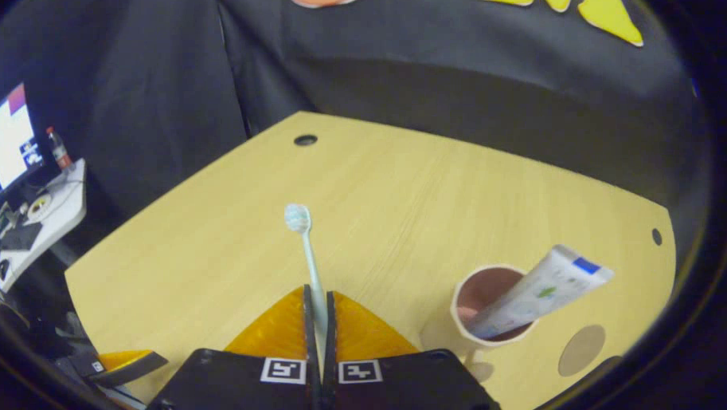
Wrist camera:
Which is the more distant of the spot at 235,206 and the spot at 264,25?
The farther one is the spot at 264,25.
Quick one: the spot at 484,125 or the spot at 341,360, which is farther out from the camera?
the spot at 484,125
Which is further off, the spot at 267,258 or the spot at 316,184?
The spot at 316,184, it's more distant.
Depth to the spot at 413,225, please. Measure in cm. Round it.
Maybe 36 cm.
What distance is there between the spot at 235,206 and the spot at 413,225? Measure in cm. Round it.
They're about 30 cm apart.
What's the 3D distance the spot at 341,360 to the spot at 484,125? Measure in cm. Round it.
Around 51 cm, point to point.
